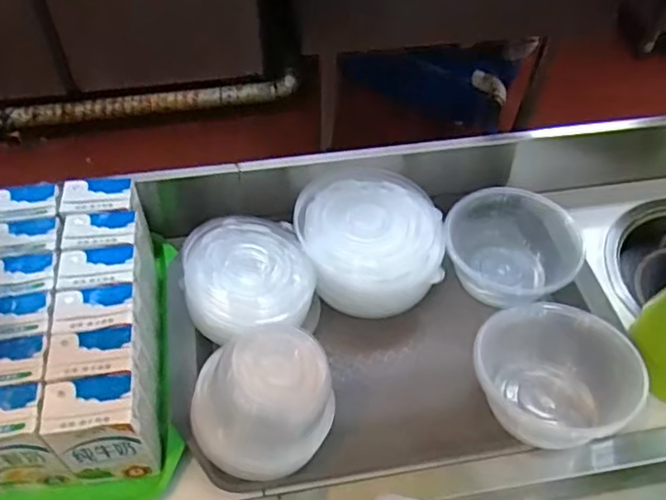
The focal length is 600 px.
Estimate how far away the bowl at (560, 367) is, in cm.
52.6
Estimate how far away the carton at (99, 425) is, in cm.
46.9
